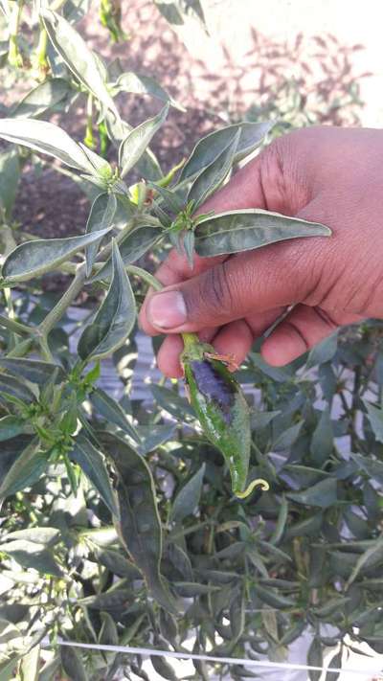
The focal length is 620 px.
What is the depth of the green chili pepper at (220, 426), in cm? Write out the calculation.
Edges: (185, 334), (251, 493)
Actual size ~ 5.4 cm
Size in the image = sqrt((251 - 185)**2 + (493 - 334)**2) = 172 px
Distance = focal length * actual size / size in the image = 620 * 5.4 / 172 = 19.5 cm
